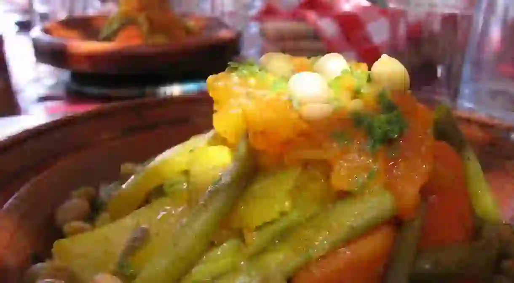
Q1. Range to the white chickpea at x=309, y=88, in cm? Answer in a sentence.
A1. Its depth is about 20.9cm.

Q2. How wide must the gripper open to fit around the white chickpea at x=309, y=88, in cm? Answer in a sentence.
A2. I'd put it at 0.8cm.

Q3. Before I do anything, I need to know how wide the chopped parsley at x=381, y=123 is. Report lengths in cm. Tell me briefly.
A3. Somewhere near 1.3cm.

